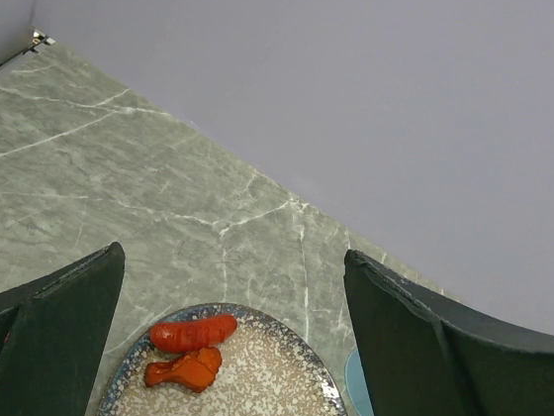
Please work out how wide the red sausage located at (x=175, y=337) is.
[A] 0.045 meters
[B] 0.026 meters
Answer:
B
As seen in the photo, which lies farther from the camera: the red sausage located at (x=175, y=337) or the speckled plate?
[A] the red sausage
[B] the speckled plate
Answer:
B
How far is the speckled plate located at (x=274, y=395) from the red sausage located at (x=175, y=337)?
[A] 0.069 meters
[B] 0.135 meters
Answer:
B
